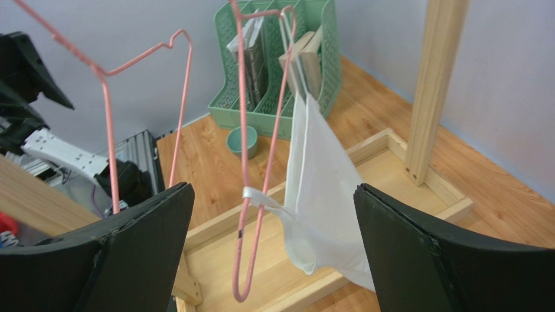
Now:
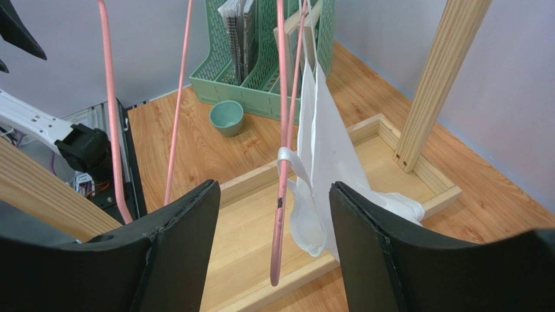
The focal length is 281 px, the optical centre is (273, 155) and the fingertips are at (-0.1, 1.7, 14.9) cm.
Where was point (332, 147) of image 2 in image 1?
[333, 166]
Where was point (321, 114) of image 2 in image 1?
[315, 135]
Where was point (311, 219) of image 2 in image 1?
[302, 239]
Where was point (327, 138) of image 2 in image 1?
[326, 158]
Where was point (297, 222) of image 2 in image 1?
[291, 243]
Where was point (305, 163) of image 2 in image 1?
[293, 189]
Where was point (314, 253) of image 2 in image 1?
[309, 271]
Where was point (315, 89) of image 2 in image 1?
[306, 112]
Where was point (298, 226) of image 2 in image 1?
[293, 246]
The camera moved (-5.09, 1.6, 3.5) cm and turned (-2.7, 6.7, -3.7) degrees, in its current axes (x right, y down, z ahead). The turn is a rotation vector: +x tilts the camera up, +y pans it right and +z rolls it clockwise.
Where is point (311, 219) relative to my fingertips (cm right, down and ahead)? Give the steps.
In image 1: (302, 239)
Lens distortion: small
With the camera's turn undone = (302, 239) rotated by (2.7, -6.7, 3.7) degrees = (264, 225)
Shift in x = 264 - 311 = -47 px
Pixels from centre = 264 - 273 = -9 px
Depth = (focal length * move right - pixels from centre * move ahead) / shift = (281 * (-5.09) - (-9) * 3.5) / (-47) = (-1430.29 - (-31.5)) / (-47) = -1398.79 / (-47) = 29.8 cm
Right of the camera = (x - centre x) * depth / focal length = (311 - 273) * 29.8 / 281 = 4.0 cm
Down from the camera = (y - centre y) * depth / focal length = (219 - 155) * 29.8 / 281 = 6.8 cm
From the fingertips = (right, down, depth) - fingertips = (4.0, 6.8, 29.8) - (-0.1, 1.7, 14.9) = (4.1, 5.1, 14.9) cm
Would the fingertips close on that exact spot? no
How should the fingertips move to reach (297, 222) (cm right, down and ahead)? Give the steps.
In image 1: (291, 243)
Lens distortion: small
With the camera's turn undone = (291, 243) rotated by (2.7, -6.7, 3.7) degrees = (253, 229)
Shift in x = 253 - 297 = -44 px
Pixels from centre = 253 - 273 = -20 px
Depth = (focal length * move right - pixels from centre * move ahead) / shift = (281 * (-5.09) - (-20) * 3.5) / (-44) = (-1430.29 - (-70)) / (-44) = -1360.29 / (-44) = 30.9 cm
Right of the camera = (x - centre x) * depth / focal length = (297 - 273) * 30.9 / 281 = 2.6 cm
Down from the camera = (y - centre y) * depth / focal length = (222 - 155) * 30.9 / 281 = 7.4 cm
From the fingertips = (right, down, depth) - fingertips = (2.6, 7.4, 30.9) - (-0.1, 1.7, 14.9) = (2.7, 5.7, 16.0) cm
Would the fingertips close on that exact spot? no
